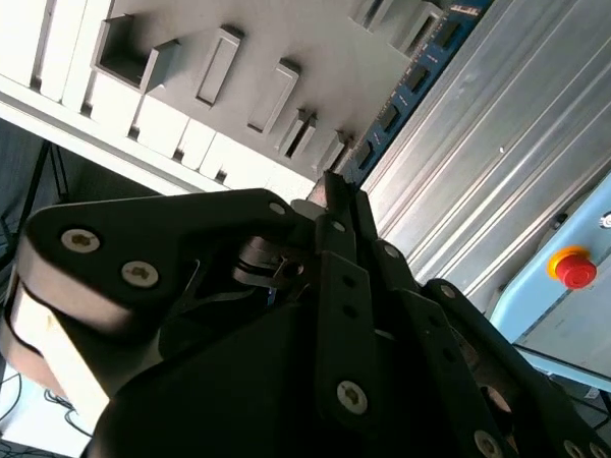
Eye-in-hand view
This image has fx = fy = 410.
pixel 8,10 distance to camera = 29 cm.
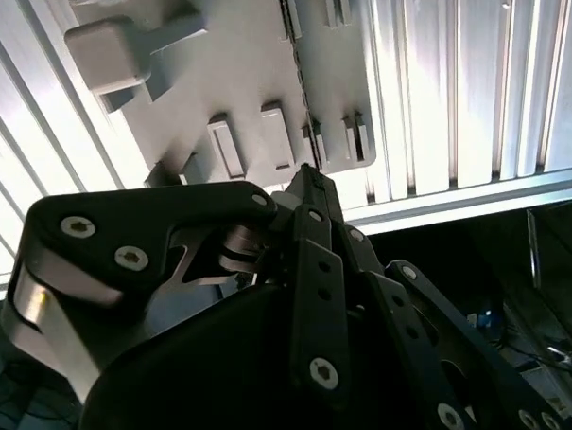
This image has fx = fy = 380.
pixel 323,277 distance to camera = 9 cm.
